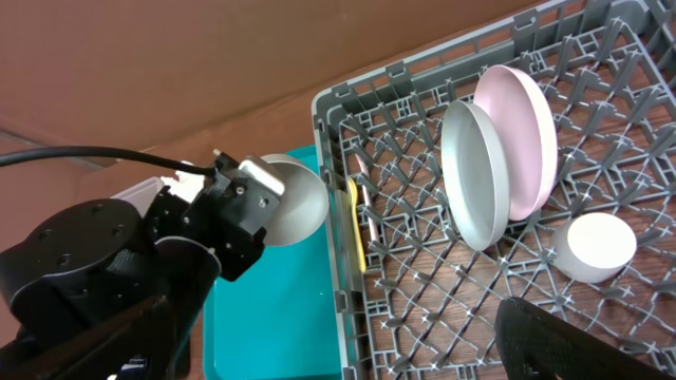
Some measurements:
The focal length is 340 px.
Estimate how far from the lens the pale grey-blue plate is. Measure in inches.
17.1 inches.
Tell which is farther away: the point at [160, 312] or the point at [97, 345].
The point at [160, 312].
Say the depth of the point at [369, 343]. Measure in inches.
19.9 inches.
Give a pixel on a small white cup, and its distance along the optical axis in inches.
[597, 245], 13.7 inches
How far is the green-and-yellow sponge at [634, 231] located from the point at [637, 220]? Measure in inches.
No green-and-yellow sponge in this image.
